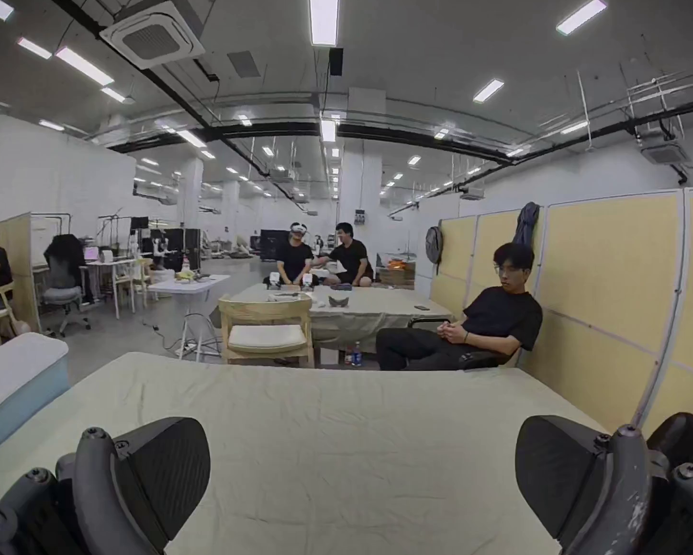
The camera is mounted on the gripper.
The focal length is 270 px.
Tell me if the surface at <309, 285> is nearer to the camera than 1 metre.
no
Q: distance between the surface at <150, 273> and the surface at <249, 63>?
roughly 5117 millimetres
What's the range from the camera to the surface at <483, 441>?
roughly 651 millimetres
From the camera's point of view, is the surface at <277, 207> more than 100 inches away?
yes
